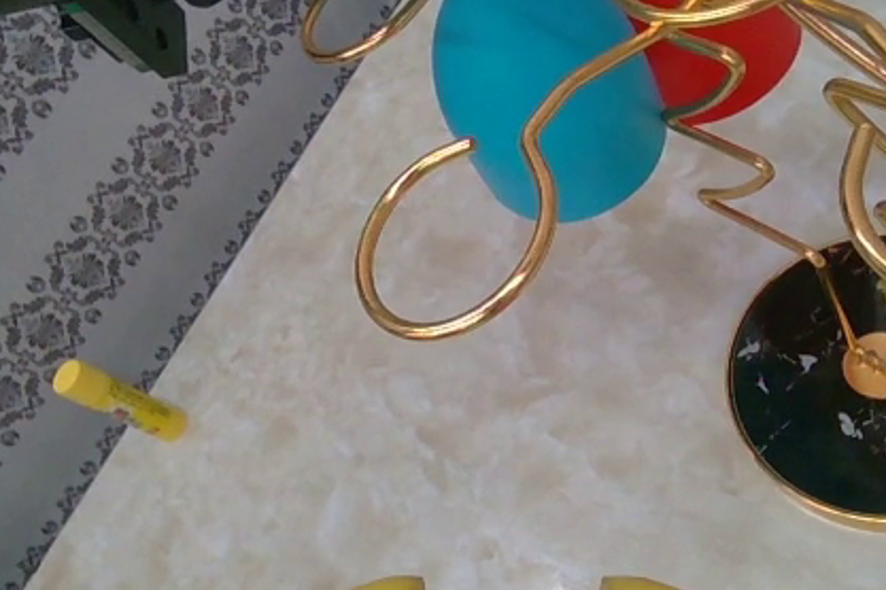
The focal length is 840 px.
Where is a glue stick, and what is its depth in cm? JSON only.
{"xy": [79, 383], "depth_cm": 58.4}
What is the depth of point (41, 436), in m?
0.714
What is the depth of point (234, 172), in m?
0.795
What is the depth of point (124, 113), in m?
0.701
